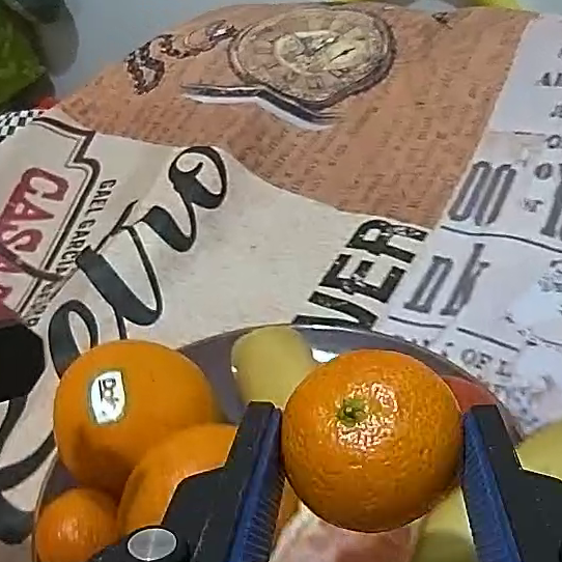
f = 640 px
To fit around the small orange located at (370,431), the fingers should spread 0.03 m.
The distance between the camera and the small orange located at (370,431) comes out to 0.10 m.
